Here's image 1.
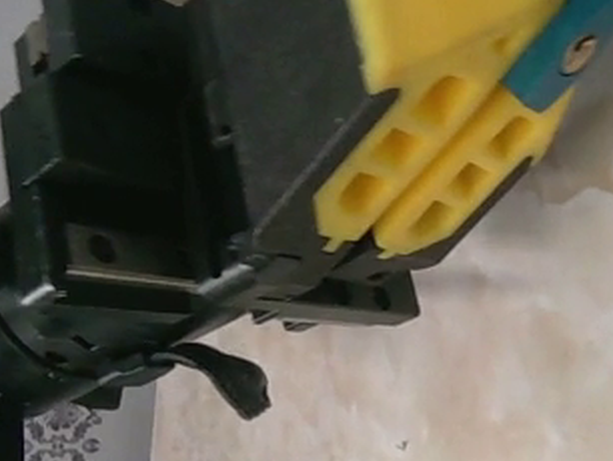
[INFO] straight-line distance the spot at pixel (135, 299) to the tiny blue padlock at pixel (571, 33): 96 mm
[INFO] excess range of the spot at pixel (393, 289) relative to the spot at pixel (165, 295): 34 mm
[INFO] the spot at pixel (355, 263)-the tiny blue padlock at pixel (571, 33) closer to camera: the tiny blue padlock at pixel (571, 33)
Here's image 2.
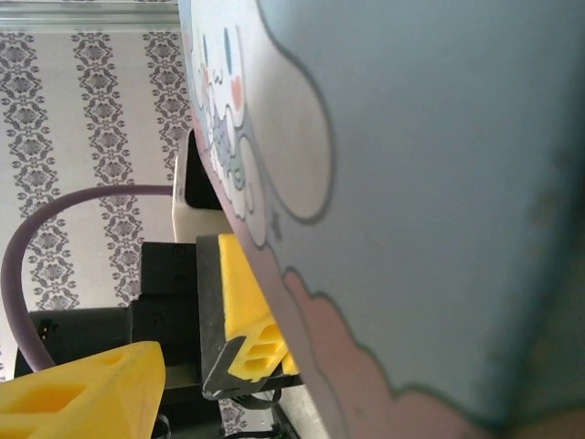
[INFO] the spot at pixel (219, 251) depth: 118 mm
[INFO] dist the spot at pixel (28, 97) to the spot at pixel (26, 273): 332 mm
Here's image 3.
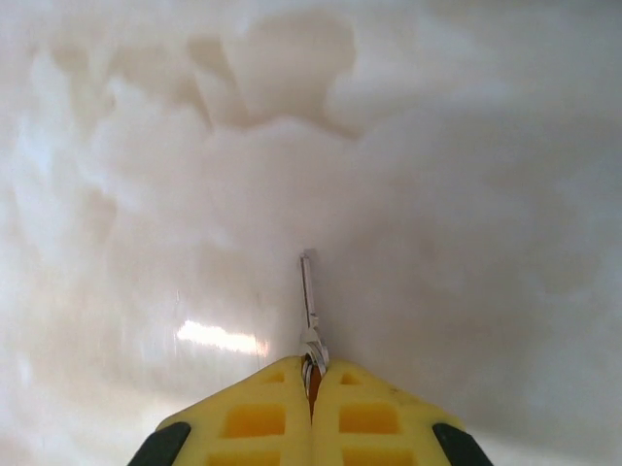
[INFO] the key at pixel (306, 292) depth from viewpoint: 94 mm
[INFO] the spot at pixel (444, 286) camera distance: 88 mm
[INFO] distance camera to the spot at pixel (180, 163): 95 mm
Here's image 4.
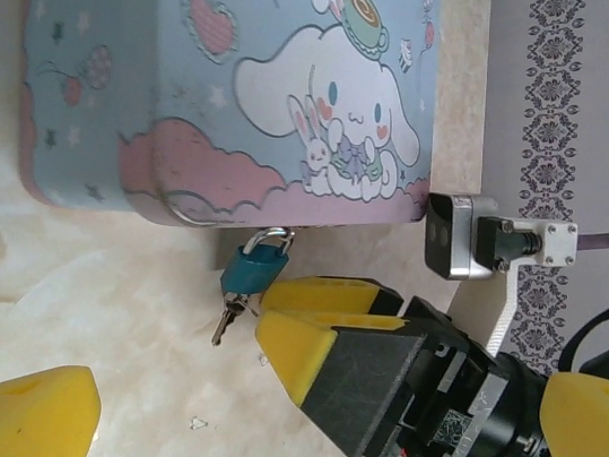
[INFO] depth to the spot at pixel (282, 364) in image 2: 138 mm
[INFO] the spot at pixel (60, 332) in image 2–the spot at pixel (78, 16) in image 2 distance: 737 mm
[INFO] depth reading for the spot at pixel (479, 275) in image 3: 86 mm
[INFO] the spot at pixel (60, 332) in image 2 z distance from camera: 189 mm
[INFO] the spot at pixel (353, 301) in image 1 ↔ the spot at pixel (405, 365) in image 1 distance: 105 mm
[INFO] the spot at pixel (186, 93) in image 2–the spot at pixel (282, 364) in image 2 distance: 737 mm
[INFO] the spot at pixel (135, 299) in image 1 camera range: 159 mm
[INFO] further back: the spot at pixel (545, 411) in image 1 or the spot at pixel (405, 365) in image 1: the spot at pixel (405, 365) in image 1
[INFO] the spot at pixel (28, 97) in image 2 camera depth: 673 mm
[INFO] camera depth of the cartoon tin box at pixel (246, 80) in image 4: 124 mm
